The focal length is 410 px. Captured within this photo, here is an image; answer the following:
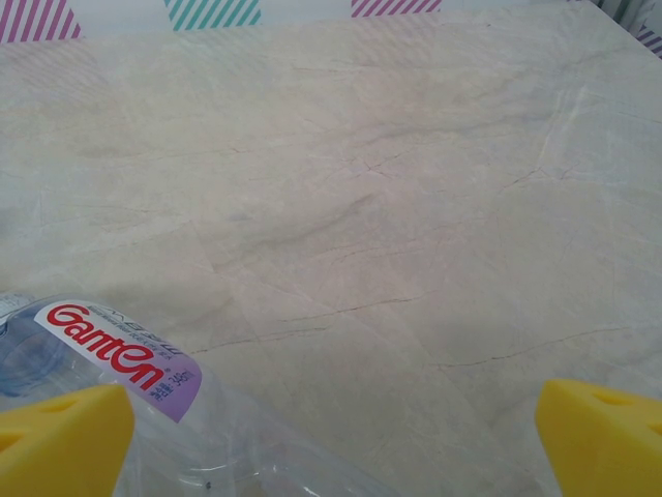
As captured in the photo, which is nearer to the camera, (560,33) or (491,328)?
(491,328)

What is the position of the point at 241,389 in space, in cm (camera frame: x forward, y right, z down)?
(16.2, -3.4, 5.6)

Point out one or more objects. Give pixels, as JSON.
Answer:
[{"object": "clear Ganten bottle", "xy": [125, 362]}]

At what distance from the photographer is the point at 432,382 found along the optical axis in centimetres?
16.0

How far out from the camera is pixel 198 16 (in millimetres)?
388

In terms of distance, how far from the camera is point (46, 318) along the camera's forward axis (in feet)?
0.427

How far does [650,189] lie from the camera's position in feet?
0.726

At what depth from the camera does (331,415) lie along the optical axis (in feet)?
0.505

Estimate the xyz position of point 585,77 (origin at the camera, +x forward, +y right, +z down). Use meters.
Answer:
(0.297, 0.192, -0.127)

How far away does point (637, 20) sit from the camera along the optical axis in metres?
0.371

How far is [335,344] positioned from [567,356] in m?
0.095

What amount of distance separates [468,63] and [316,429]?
29.3 centimetres

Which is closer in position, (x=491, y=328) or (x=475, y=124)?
(x=491, y=328)

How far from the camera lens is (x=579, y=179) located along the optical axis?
0.750 ft

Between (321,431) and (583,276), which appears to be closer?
(321,431)

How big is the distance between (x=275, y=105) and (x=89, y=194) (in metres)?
0.136

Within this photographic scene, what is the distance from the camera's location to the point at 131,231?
0.220 m

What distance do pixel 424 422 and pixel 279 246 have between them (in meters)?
0.106
